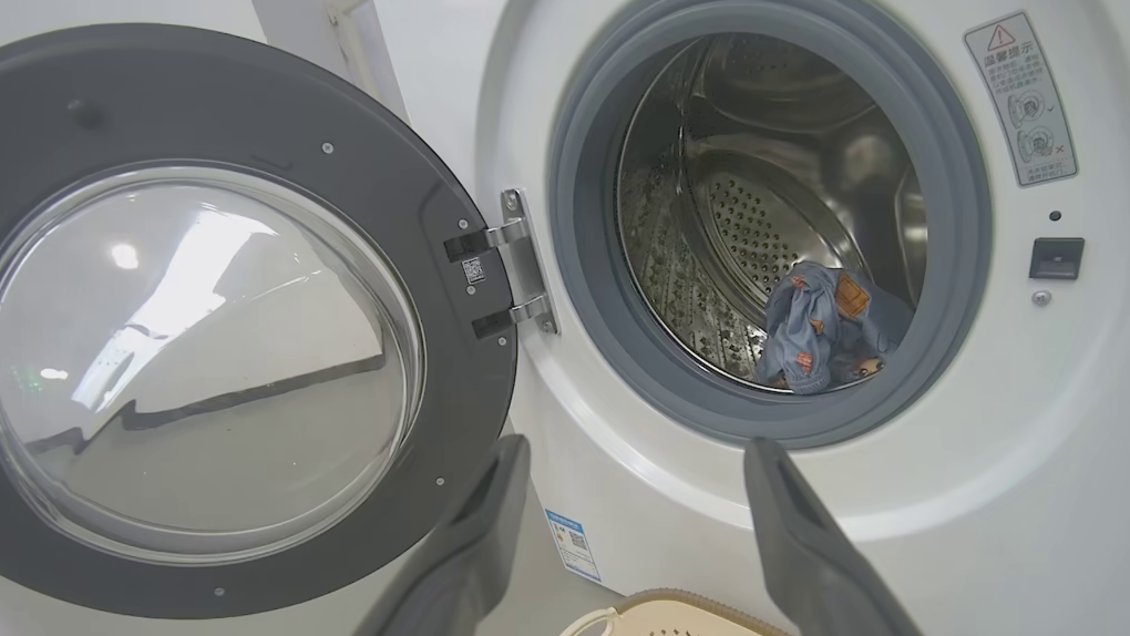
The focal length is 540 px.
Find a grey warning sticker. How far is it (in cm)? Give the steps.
Location: (1003, 44)
Edge pixels: (995, 22), (1054, 178)
Apparent size = sqrt((1054 - 995)^2 + (178 - 22)^2) = 167 px
Real size ≈ 7.7 cm
Distance from the camera = focal length * real size / apparent size = 540 * 7.7 / 167 = 24.9 cm
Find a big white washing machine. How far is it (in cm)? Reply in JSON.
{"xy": [229, 321], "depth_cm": 35.6}
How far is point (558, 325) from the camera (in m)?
0.514
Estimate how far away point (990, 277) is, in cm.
28.9
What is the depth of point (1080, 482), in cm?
29.0
